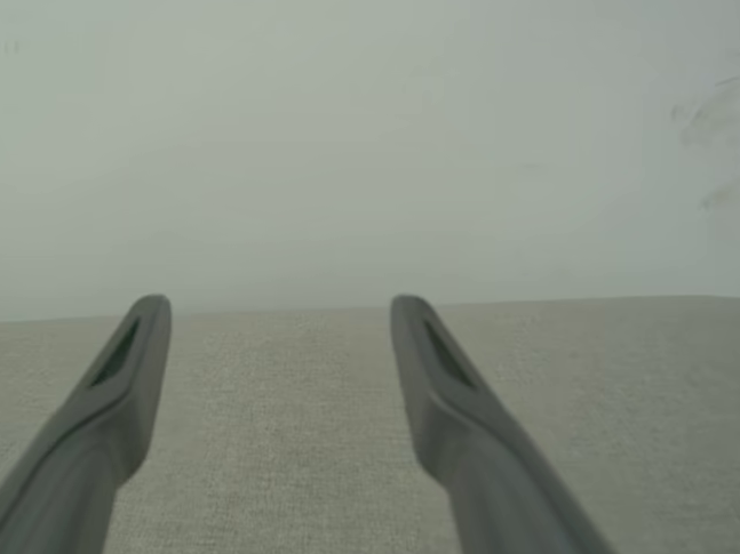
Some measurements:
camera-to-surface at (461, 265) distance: 68 centimeters
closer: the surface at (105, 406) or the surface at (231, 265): The surface at (105, 406)
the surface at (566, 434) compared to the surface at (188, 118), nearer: The surface at (566, 434)
